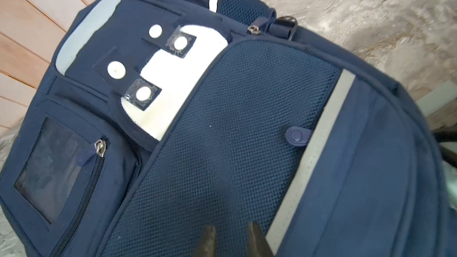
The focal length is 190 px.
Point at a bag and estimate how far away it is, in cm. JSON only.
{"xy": [201, 116], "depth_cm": 15.3}
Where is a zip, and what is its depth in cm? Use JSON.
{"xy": [101, 144], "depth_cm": 17.1}
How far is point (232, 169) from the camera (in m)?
0.137
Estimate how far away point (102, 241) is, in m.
0.140
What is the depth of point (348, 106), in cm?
13.5
